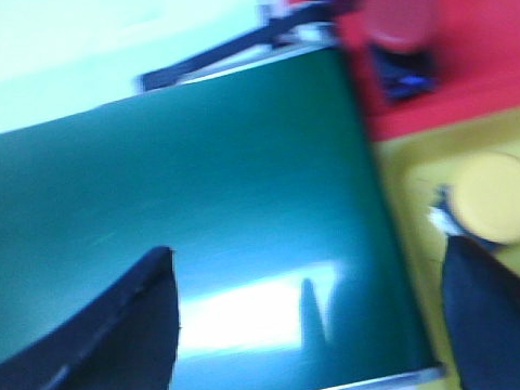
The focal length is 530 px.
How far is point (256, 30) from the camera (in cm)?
27.9
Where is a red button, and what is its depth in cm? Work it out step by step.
Position in the image: (400, 5)
Opposite edges: (364, 16), (436, 16)
Size in pixels = 436 - 364 = 72 px
True size ≈ 3.3 cm
Distance = focal length × true size / size in pixels = 530 × 3.3 / 72 = 24.3 cm
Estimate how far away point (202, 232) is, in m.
0.245
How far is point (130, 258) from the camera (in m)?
0.246
